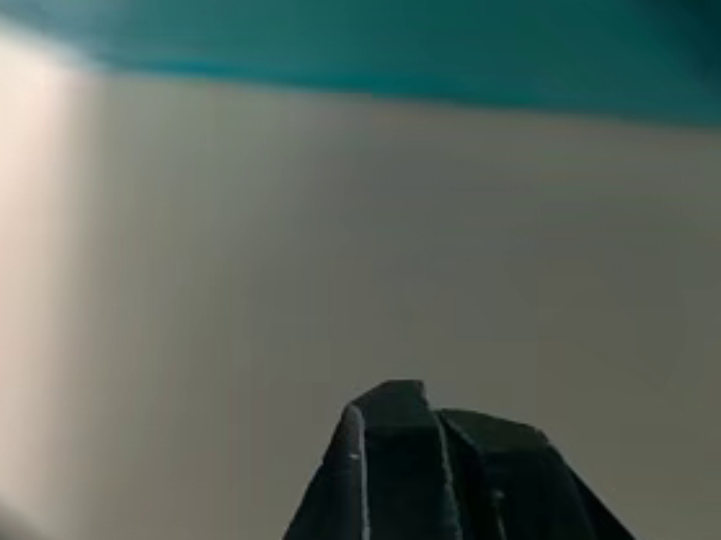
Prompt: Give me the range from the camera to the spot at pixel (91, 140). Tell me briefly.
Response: Somewhere near 9.3 inches.

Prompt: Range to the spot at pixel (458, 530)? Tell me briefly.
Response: Depth: 2.7 inches.

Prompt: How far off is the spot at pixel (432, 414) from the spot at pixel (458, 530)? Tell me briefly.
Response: 0.6 inches

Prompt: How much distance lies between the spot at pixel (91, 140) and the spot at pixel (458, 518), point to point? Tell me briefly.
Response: Approximately 7.3 inches.

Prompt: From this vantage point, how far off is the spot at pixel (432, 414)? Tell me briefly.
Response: Depth: 3.3 inches.

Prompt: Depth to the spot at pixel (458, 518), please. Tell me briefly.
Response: 2.8 inches.

